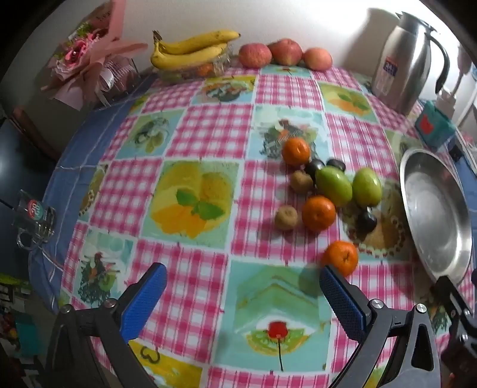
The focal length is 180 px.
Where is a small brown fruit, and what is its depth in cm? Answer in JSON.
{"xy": [287, 214], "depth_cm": 17.7}
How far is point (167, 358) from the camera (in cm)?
14.0
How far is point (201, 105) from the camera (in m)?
0.287
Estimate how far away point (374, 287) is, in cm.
15.3
